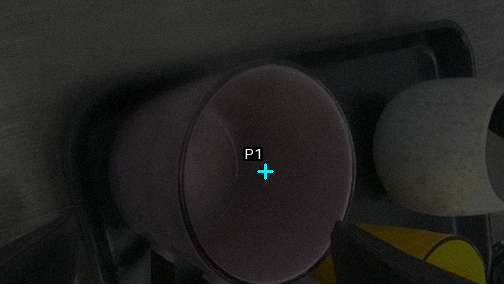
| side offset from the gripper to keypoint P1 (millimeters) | right 31 |
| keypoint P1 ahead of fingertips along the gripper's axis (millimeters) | 68 |
